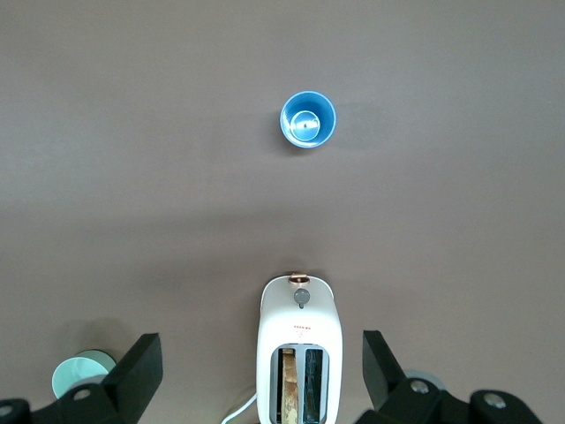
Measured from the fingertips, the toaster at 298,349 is 356 mm away.
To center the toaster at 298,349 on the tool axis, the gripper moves 34 mm right and 173 mm down.
